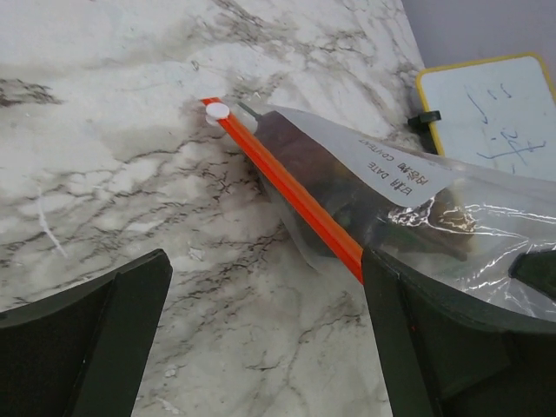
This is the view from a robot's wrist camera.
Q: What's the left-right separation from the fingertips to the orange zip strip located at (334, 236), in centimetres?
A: 3.4 centimetres right.
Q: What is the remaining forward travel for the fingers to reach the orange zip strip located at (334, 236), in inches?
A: Approx. 0.8 inches.
